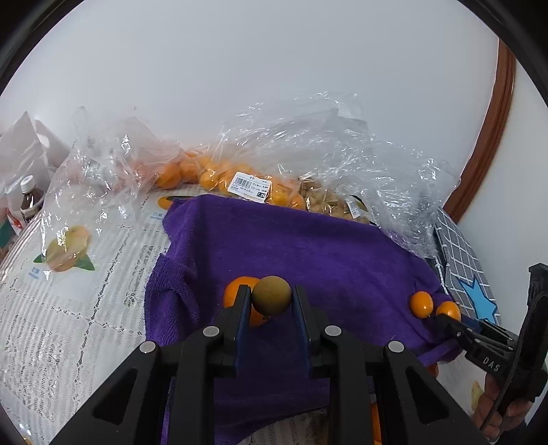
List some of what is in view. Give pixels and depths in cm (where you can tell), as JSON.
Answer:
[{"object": "small round brownish-green fruit", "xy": [271, 295], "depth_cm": 11.2}, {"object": "purple towel", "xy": [308, 253], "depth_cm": 25.3}, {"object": "orange fruit", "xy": [231, 290]}]

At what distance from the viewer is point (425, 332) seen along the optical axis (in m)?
0.190

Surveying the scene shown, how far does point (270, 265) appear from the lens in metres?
0.218

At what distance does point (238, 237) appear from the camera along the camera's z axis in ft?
0.763

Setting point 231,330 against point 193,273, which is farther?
point 193,273

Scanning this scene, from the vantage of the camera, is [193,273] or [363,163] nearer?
[193,273]

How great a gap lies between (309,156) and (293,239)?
17.1 centimetres

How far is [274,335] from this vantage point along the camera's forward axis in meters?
0.156

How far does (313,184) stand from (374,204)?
107 mm

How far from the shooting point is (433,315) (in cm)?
20.8

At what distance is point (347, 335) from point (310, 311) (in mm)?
22

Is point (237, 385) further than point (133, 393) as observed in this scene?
Yes

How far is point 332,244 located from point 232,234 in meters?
0.135

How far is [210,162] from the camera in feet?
1.010

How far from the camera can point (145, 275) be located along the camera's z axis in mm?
165

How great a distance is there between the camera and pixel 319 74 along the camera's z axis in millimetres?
283

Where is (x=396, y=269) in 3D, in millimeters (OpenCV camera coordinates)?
(194, 50, 280)

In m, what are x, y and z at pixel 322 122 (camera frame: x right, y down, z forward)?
(0.094, -0.208, 0.330)
